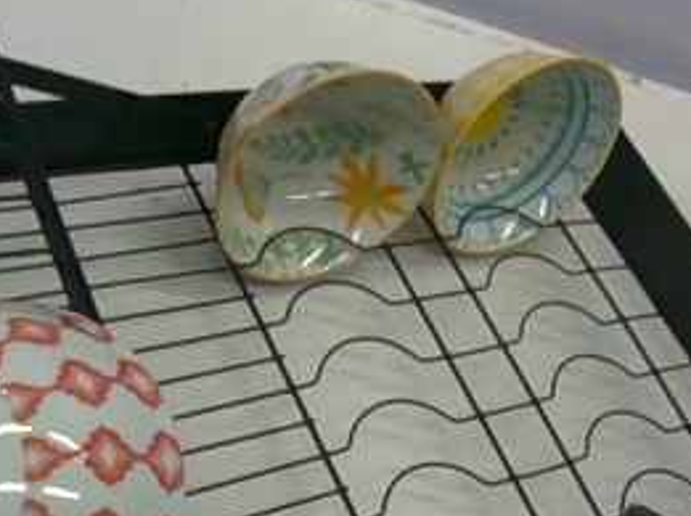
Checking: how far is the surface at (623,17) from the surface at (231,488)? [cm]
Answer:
Approximately 49.8 centimetres.
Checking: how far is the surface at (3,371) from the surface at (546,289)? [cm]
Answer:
Approximately 38.7 centimetres.
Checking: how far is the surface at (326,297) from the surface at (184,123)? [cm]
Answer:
Approximately 10.9 centimetres.
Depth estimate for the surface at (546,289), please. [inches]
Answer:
Approximately 23.0 inches.
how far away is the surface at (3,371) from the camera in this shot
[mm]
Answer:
Approximately 252 millimetres.
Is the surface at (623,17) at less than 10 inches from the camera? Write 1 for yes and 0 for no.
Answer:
0
